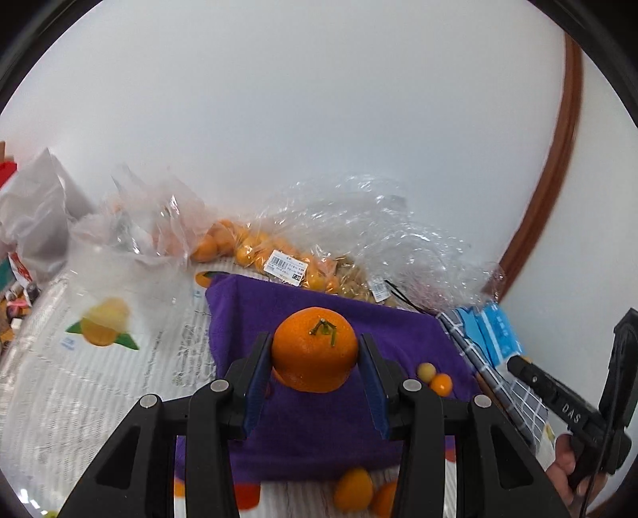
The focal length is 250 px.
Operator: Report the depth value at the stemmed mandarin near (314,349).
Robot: about 0.100 m
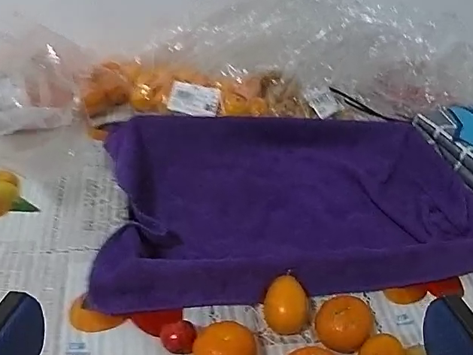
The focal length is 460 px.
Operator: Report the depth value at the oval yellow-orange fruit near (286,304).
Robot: about 0.307 m
